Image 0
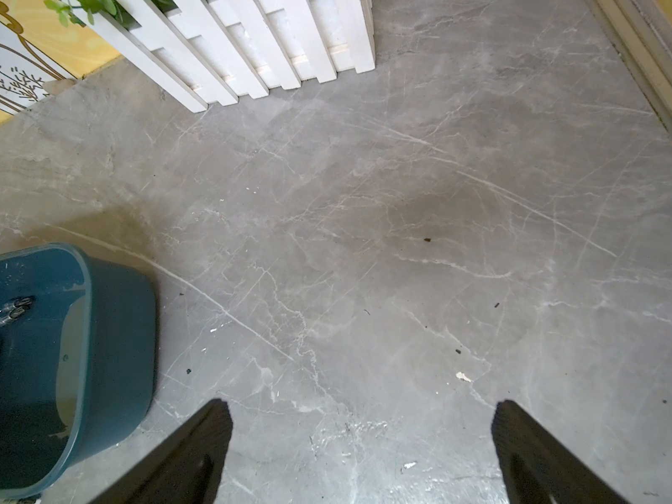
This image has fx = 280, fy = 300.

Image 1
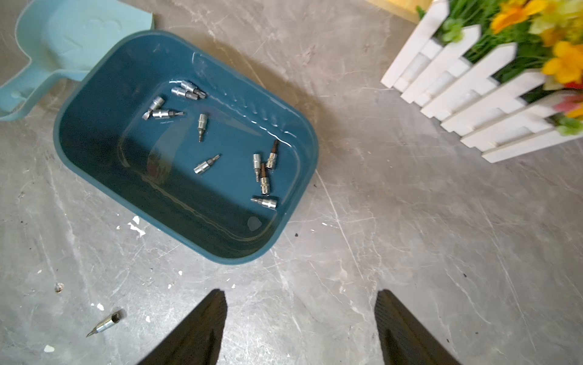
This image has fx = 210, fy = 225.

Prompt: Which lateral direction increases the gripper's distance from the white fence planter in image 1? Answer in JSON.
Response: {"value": "left"}

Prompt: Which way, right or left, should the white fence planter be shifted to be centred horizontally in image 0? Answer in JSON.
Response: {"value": "right"}

